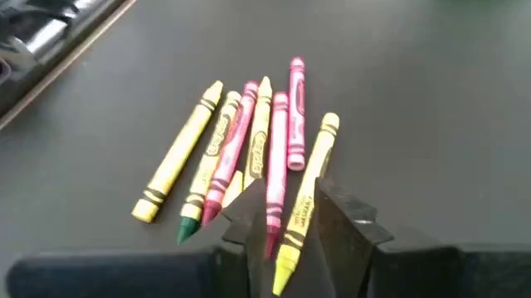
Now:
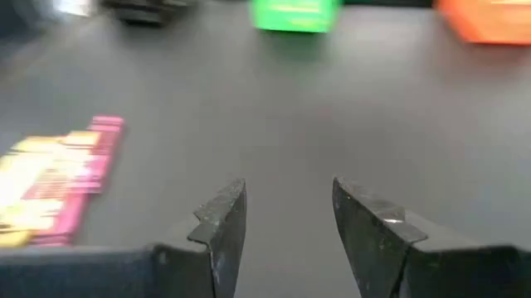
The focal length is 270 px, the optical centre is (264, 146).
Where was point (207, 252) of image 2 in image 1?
on the gripper
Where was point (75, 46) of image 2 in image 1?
out of view
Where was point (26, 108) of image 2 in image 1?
[180, 45]
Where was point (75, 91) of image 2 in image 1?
[231, 25]
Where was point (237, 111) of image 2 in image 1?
[470, 65]
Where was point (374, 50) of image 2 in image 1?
out of view
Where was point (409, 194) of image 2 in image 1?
out of view
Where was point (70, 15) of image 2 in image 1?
out of view
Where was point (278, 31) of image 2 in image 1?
out of view
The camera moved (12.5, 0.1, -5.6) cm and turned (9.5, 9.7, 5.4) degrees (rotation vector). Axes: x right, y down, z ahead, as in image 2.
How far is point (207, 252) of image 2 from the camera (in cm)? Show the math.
Match in image 1: it moves with the camera, so can't triangulate
Depth: about 5.8 cm
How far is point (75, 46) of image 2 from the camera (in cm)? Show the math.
Match in image 1: out of view, so can't triangulate
Depth: about 34.9 cm
